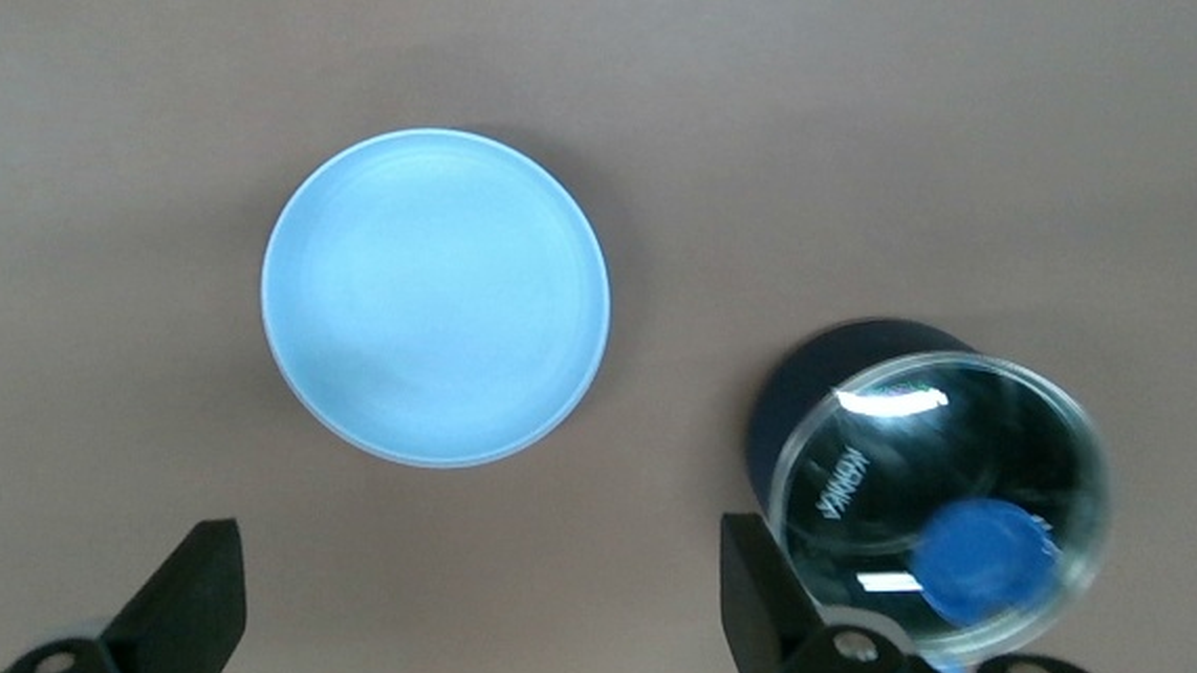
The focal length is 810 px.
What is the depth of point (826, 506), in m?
0.41
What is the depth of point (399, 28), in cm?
45.5
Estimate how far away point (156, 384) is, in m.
0.50
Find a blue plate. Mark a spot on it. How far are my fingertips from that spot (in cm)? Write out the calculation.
Where the fingertips would meet: pixel (482, 531), depth ≈ 16.4 cm
Blue plate: pixel (434, 284), depth ≈ 48.1 cm
Forward = object depth - fingertip depth = 48.1 - 16.4 = 31.7 cm
Right of the fingertips ≈ -4.9 cm
Down from the fingertips ≈ -3.1 cm
Straight-line distance = √(forward² + right² + down²) = √(31.7² + (-4.9)² + (-3.1)²) = 32.2 cm
